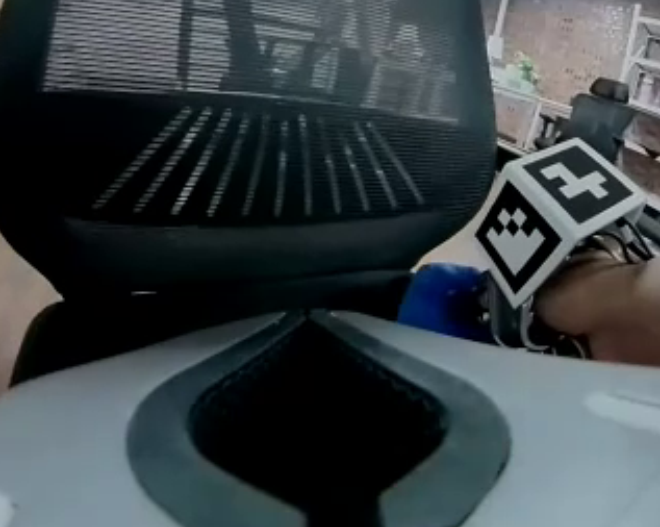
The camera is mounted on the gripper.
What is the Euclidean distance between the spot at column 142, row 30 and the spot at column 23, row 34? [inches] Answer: About 3.6 in
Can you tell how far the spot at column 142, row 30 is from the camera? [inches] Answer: About 6.5 in
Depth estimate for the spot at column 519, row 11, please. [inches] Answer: About 126.4 in
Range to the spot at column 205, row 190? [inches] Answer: About 9.8 in
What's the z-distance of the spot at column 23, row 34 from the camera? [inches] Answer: About 4.7 in
